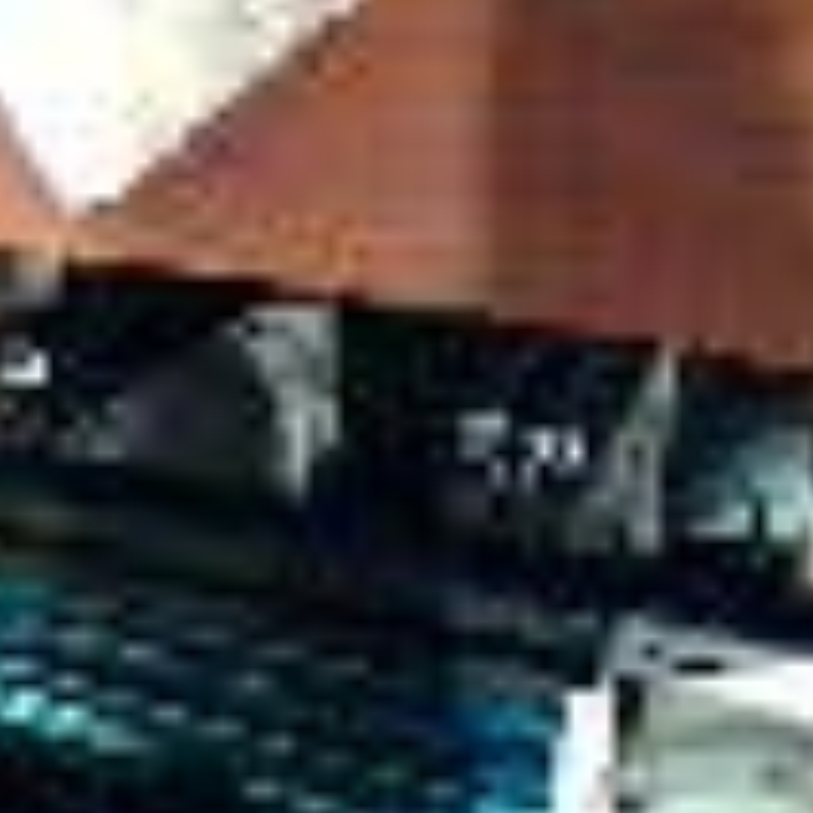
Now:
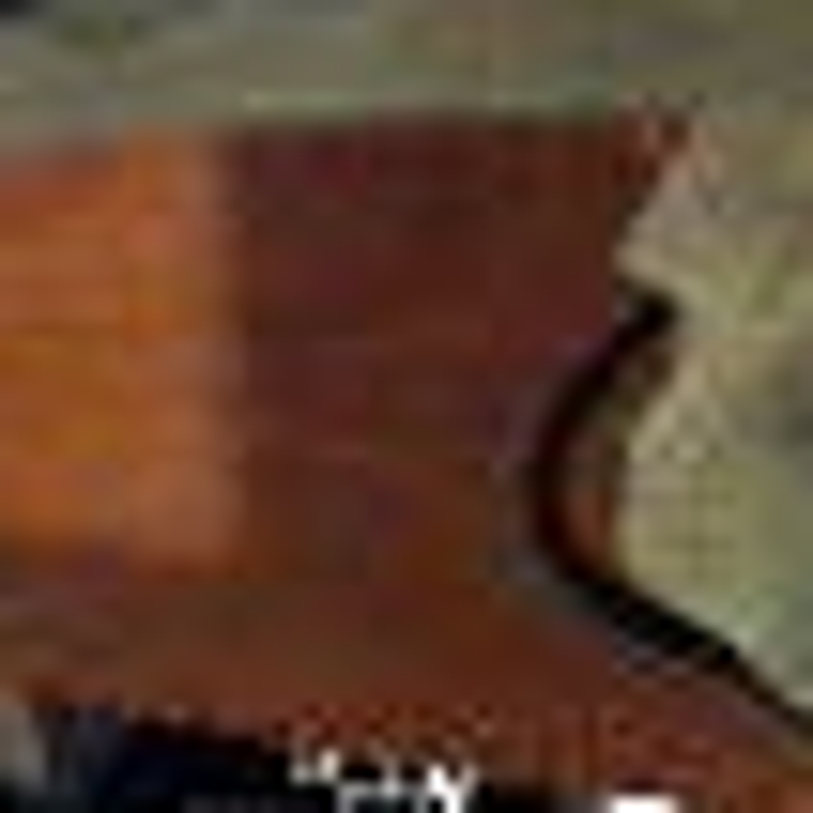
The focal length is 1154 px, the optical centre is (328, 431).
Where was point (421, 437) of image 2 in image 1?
[629, 71]
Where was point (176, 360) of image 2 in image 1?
[458, 16]
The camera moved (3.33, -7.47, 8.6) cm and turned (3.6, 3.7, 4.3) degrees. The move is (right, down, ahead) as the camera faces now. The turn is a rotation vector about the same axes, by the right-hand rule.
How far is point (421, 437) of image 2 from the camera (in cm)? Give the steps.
Match in image 1: (629, 71)
Lens distortion: too large to triangulate
Depth by eye ~ 18.8 cm
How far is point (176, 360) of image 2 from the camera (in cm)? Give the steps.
Match in image 1: (458, 16)
Lens distortion: too large to triangulate
Depth by eye ~ 19.9 cm
